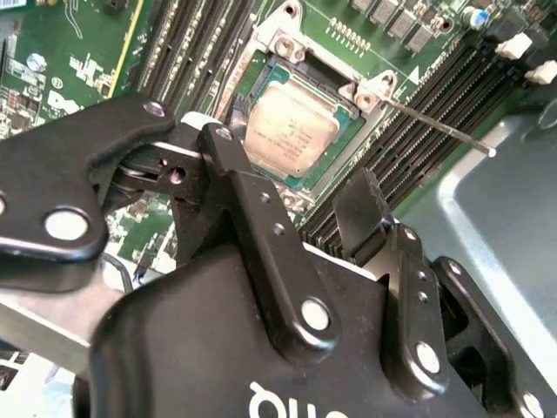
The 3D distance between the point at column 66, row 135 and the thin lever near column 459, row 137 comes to 0.12 meters.
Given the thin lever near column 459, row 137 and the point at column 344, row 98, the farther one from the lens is the point at column 344, row 98.
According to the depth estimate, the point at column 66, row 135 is 0.08 meters from the camera.
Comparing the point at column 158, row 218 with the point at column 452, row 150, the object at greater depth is the point at column 158, row 218.
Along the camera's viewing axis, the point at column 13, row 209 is 0.06 meters out.
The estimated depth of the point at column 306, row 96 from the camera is 0.17 meters.
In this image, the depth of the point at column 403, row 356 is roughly 0.07 meters.
